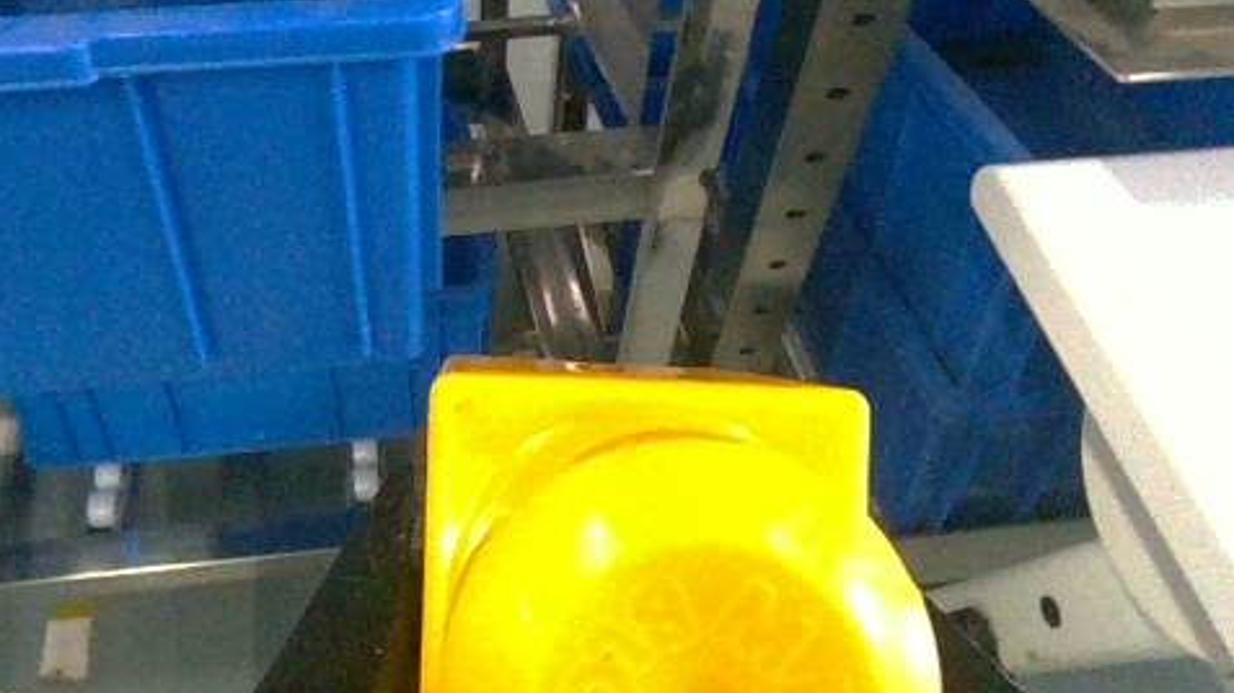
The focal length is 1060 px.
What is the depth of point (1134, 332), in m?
0.43
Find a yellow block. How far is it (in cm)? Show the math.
Location: (681, 673)
Edge pixels: (426, 613), (930, 627)
Span in pixels = sqrt((930 - 426)^2 + (627 - 613)^2) = 504 px
Physical span: about 3.2 cm
Distance = focal length * physical span / span in pixels = 1060 * 3.2 / 504 = 6.7 cm
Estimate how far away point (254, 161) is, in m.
0.36
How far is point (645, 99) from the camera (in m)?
0.62
